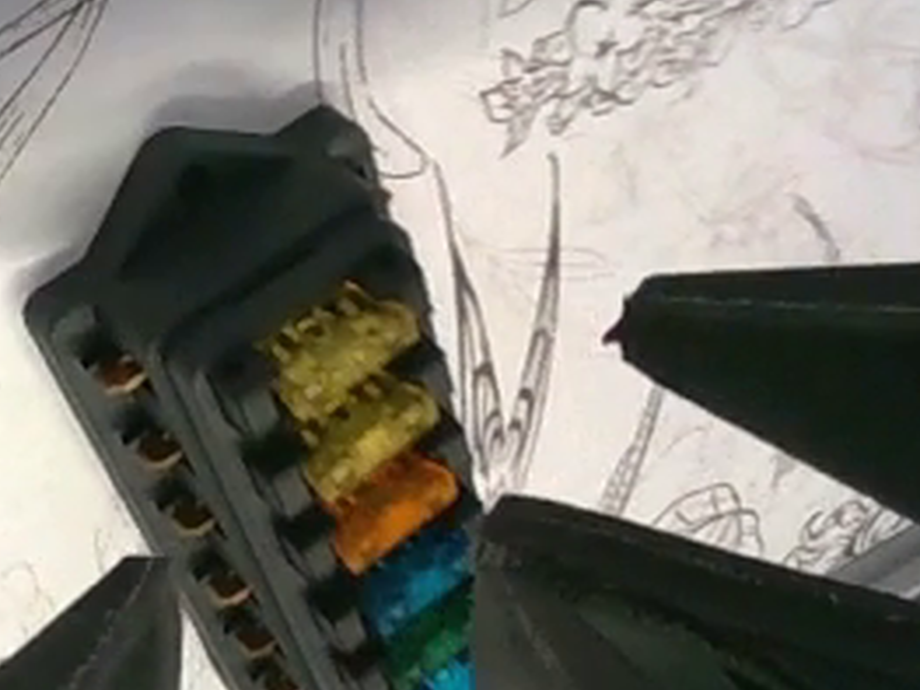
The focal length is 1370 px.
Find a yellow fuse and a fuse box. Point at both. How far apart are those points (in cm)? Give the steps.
Yellow fuse: at (348, 337), depth ~ 17.1 cm
Fuse box: at (239, 345), depth ~ 16.6 cm
Offset in the image plane ~ 1.3 cm
Depth offset = 17.1 - 16.6 = 0.5 cm
Distance = sqrt(offset in the image plane**2 + depth offset**2) = sqrt(1.3**2 + 0.5**2) = 1.4 cm
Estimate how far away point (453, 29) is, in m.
0.198
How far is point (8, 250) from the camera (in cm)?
17.2
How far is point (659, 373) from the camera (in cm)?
17.4
